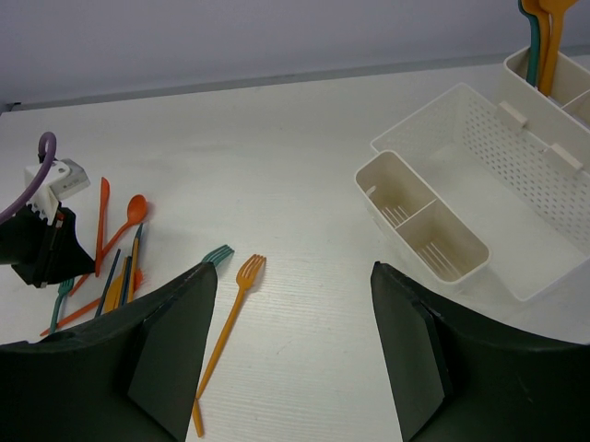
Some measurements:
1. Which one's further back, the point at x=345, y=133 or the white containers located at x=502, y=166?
the point at x=345, y=133
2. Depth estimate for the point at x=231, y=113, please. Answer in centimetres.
58.8 centimetres
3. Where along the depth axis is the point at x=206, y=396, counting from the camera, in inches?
15.9 inches
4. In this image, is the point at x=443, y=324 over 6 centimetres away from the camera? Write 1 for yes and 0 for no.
1
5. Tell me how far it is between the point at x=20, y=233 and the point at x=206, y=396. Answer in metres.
0.279 metres
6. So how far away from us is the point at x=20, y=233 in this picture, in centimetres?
40.5 centimetres
